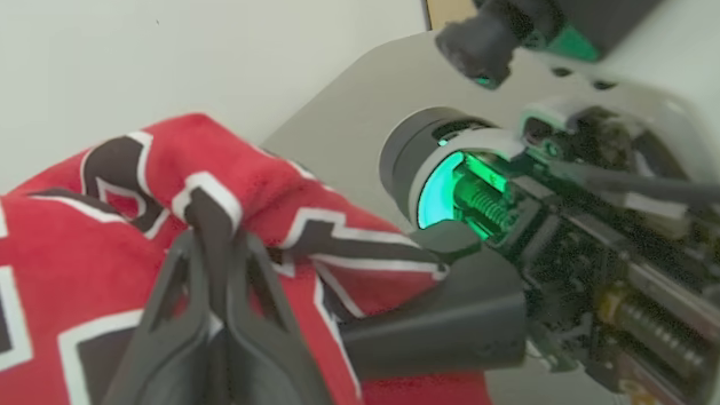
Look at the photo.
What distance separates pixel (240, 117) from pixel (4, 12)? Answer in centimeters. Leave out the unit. 42.9
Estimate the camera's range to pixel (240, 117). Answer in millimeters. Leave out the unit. 923
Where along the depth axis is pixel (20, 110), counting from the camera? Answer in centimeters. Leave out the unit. 56.6
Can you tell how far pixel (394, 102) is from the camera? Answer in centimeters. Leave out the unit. 92.6
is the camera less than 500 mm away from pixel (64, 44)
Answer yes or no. no
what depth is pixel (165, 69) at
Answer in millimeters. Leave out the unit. 772
